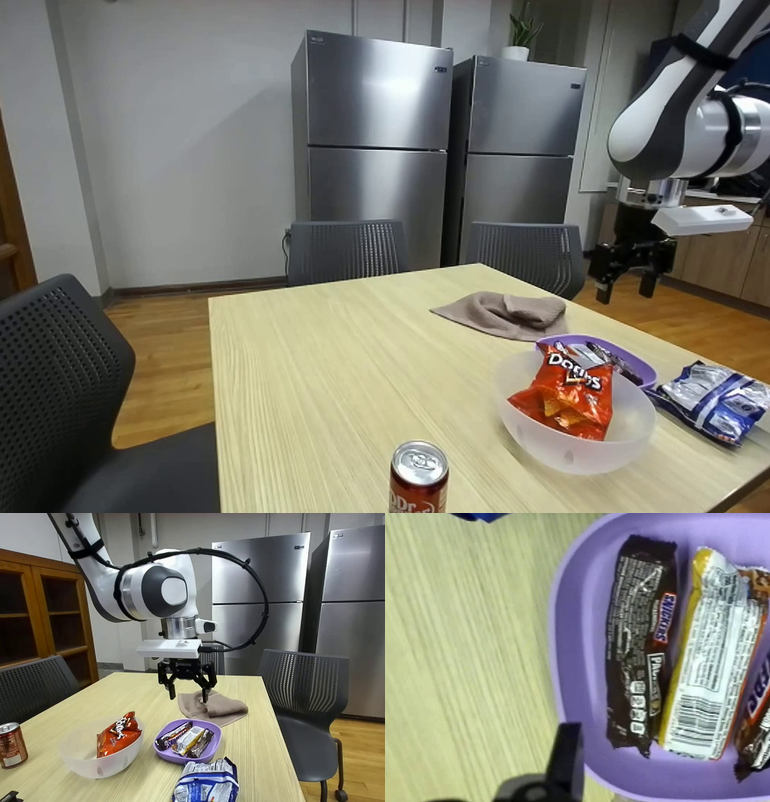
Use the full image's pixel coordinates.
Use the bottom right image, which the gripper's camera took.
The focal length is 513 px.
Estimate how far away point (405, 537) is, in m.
0.293
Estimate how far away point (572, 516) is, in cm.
28.6
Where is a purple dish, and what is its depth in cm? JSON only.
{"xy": [677, 778], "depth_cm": 33.6}
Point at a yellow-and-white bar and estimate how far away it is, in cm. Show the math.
Pixel: (715, 660)
Edges: (675, 753), (738, 566)
Size in pixels = sqrt((738 - 675)**2 + (753 - 566)**2) = 197 px
True size ~ 11.4 cm
Depth = focal length * true size / size in pixels = 513 * 11.4 / 197 = 29.7 cm
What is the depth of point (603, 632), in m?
0.312
